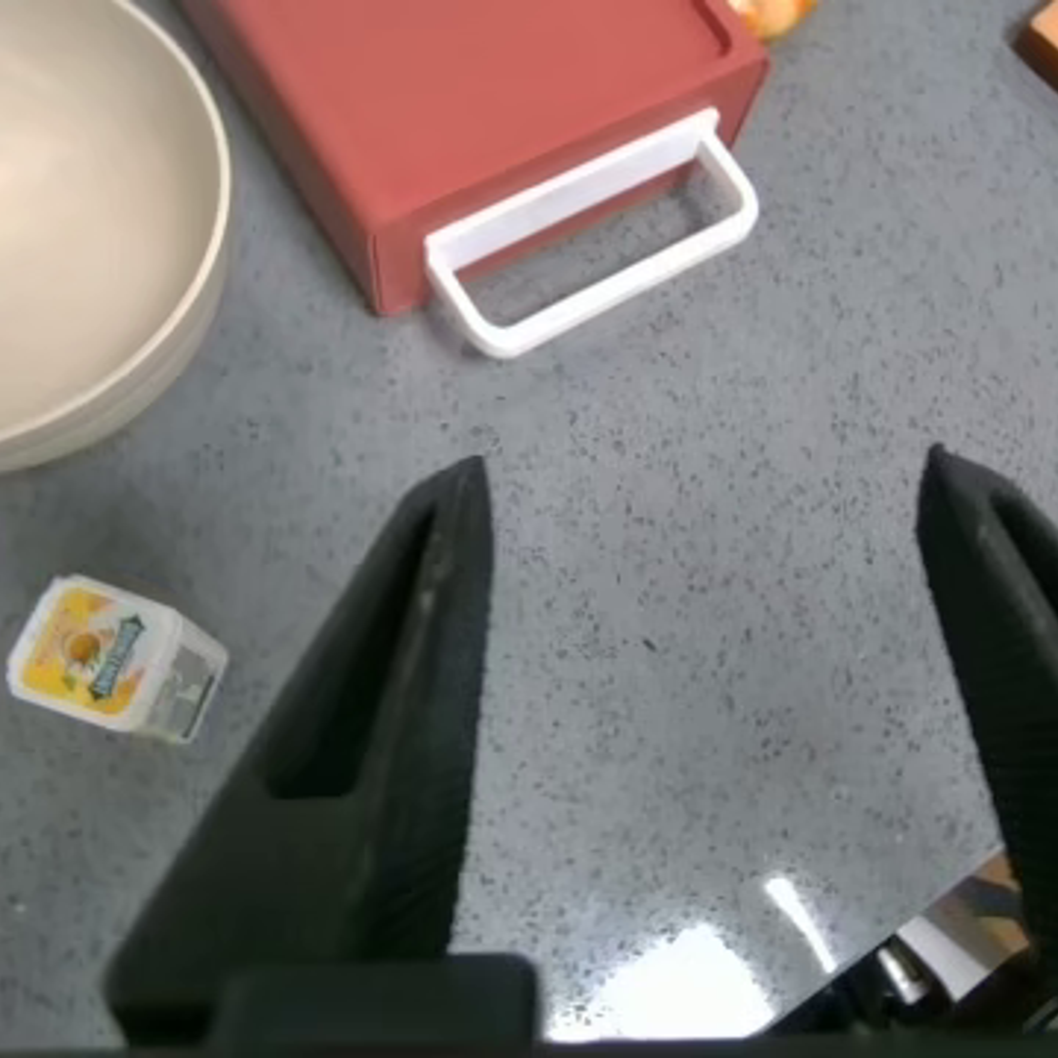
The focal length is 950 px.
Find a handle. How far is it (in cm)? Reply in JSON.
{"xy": [539, 207], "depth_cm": 40.7}
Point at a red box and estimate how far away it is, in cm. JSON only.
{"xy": [427, 101], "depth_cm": 38.1}
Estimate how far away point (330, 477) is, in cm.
40.6
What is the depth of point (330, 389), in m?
0.416
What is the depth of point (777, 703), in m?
0.417
